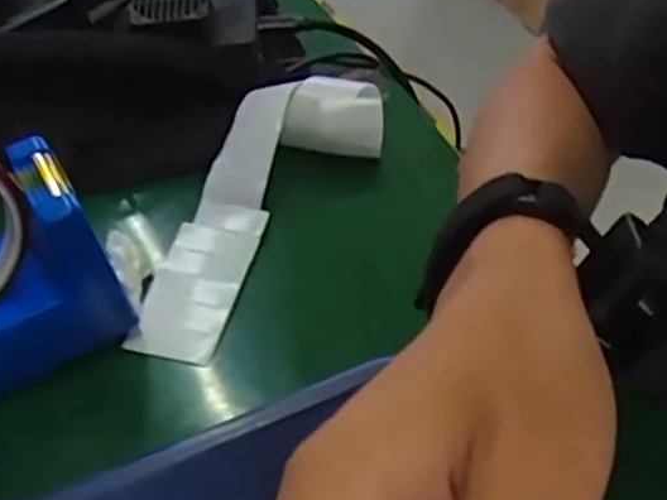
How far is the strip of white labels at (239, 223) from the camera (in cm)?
36.6
